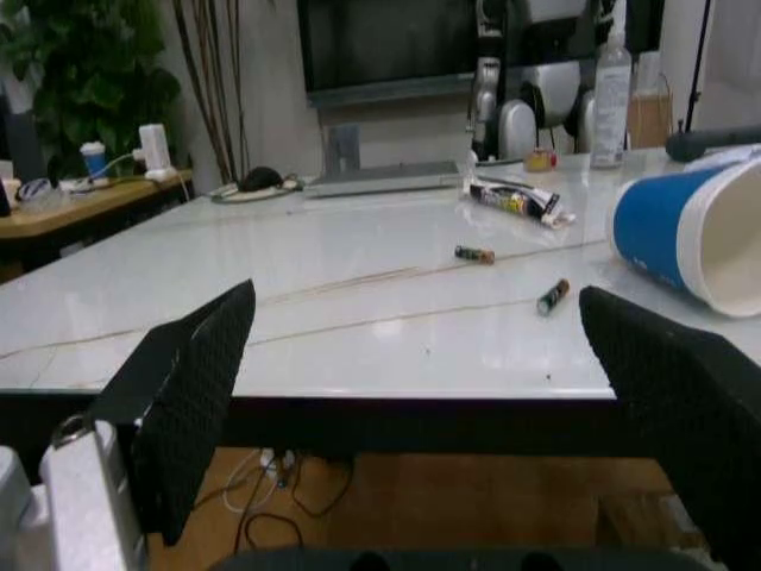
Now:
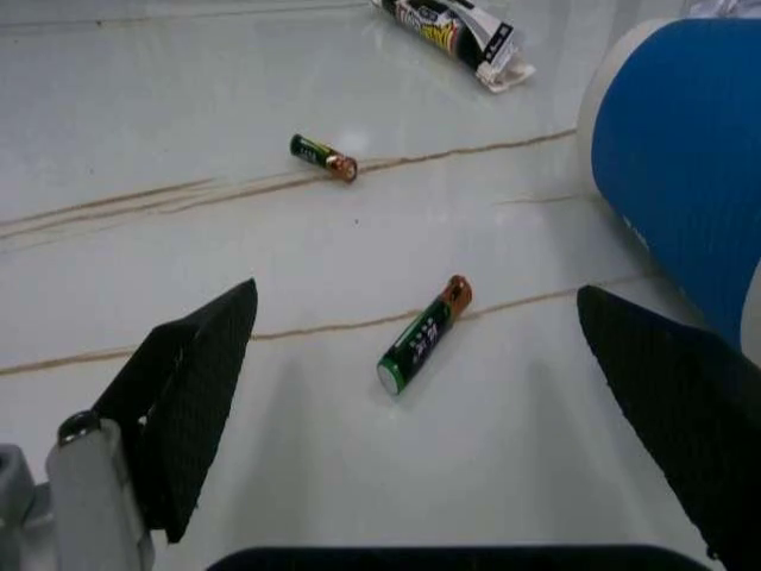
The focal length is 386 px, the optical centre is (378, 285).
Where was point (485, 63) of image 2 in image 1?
[546, 214]
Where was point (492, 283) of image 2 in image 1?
[576, 288]
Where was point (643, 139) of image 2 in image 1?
[634, 221]
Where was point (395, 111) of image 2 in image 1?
[500, 238]
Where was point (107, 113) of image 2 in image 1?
[334, 248]
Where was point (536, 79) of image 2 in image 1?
[576, 221]
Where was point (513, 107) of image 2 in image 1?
[566, 233]
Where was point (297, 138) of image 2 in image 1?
[459, 247]
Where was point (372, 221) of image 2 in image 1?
[509, 275]
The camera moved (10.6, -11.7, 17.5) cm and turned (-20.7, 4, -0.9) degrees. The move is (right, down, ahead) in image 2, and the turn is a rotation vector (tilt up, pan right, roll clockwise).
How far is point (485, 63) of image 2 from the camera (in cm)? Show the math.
Same point in image 1: (546, 214)
Lens distortion: small, but non-square pixels can throw off triangulation
Depth: about 27.1 cm
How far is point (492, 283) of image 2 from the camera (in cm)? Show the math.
Same point in image 1: (576, 288)
Lens distortion: small
Without the rotation = (576, 288) rotated by (20.7, -4, 0.9) degrees = (555, 148)
Parallax in y = 148 - 283 = -135 px
Pixels from centre = 148 - 285 = -137 px
Depth = (focal length * move down - pixels from centre * move ahead) / parallax = (386 * (-11.7) - (-137) * 17.5) / (-135) = (-4516.2 - (-2397.5)) / (-135) = -2118.7 / (-135) = 15.7 cm
